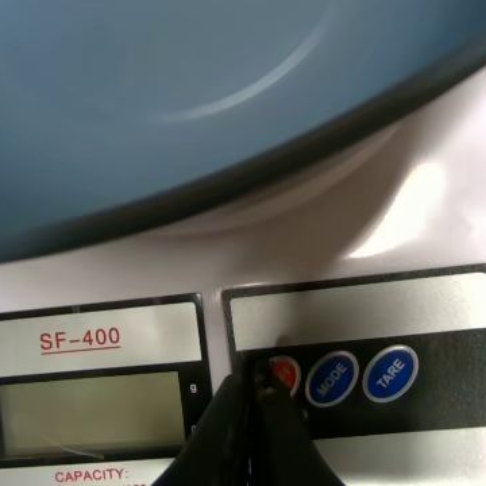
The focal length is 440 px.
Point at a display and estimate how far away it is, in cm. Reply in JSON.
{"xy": [91, 417], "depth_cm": 11.5}
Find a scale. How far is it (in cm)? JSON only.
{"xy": [343, 277], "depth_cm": 10.8}
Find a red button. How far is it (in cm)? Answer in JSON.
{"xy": [284, 365], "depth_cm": 10.9}
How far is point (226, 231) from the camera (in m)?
0.112
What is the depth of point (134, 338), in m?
0.114
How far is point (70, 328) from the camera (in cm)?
11.6
